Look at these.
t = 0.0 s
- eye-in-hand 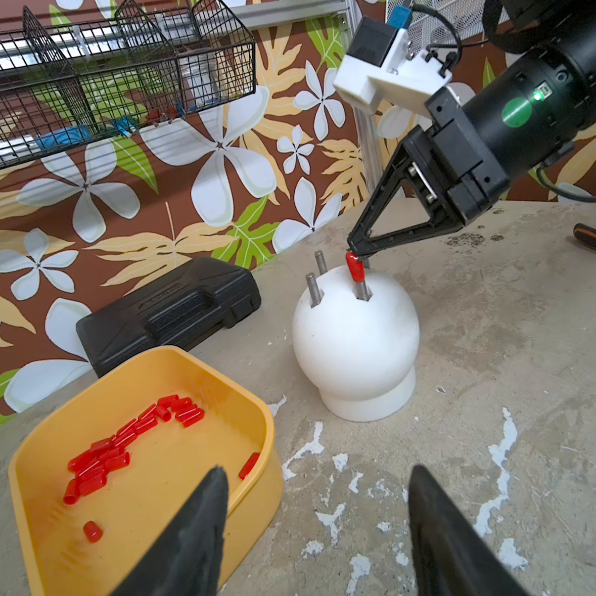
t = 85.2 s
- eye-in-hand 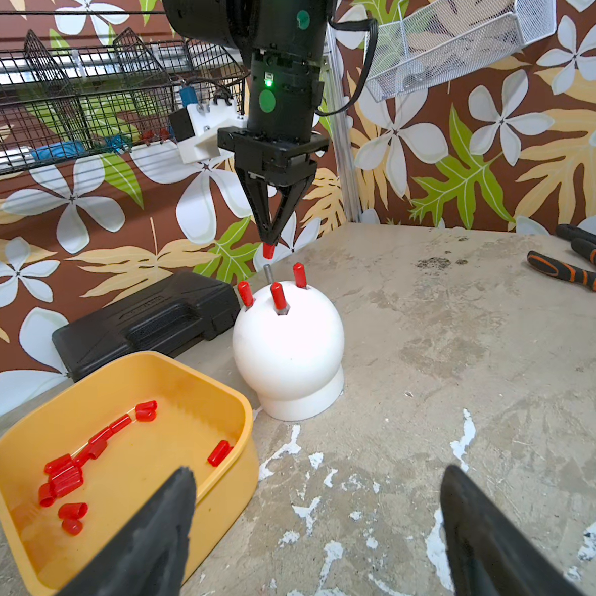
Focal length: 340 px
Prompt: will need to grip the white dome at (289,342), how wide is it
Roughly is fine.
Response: Close to 11 cm.

